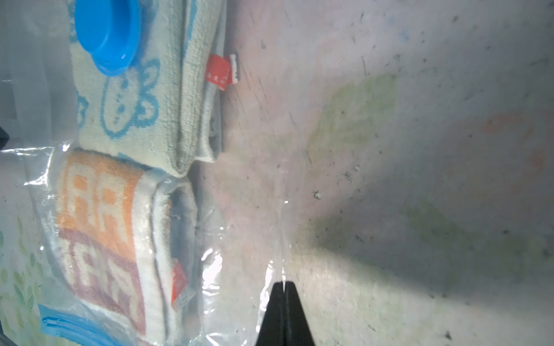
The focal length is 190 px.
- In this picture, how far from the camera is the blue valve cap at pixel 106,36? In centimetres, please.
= 10.7
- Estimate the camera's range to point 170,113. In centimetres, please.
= 11.1
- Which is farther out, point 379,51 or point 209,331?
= point 209,331
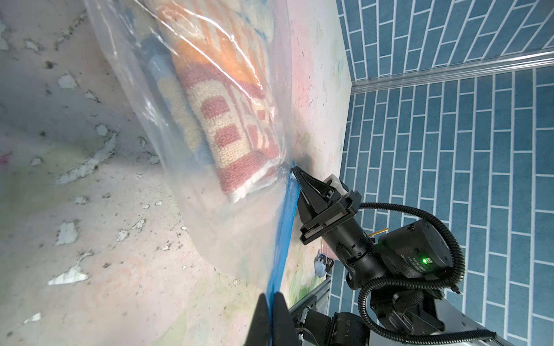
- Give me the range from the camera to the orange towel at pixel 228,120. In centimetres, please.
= 17.8
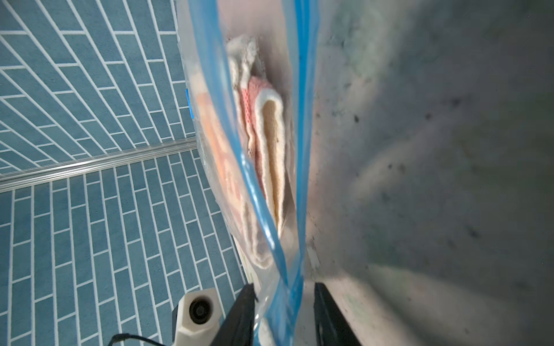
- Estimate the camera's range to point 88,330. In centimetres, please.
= 48.5
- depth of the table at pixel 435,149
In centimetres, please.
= 5.1
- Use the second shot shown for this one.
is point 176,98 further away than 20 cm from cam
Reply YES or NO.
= NO
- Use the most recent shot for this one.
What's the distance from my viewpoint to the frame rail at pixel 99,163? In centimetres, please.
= 63.4
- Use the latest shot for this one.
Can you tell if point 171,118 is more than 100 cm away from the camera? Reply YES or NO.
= NO
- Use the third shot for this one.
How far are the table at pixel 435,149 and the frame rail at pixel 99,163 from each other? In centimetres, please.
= 86.0
